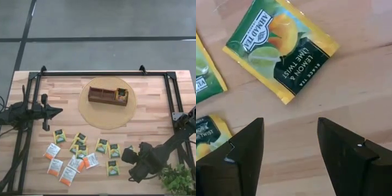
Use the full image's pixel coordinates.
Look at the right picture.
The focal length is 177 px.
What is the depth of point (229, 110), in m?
0.178
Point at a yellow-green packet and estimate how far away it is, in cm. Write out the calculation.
Pixel: (281, 49)
Opposite edges: (244, 15), (313, 75)
Apparent span = √((313 − 244)² + (75 − 15)²) = 91 px
Actual span ≈ 7.4 cm
Distance = focal length × actual span ÷ apparent span = 177 × 7.4 ÷ 91 = 14.4 cm
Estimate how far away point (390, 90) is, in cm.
14.0
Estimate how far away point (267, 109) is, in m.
0.169
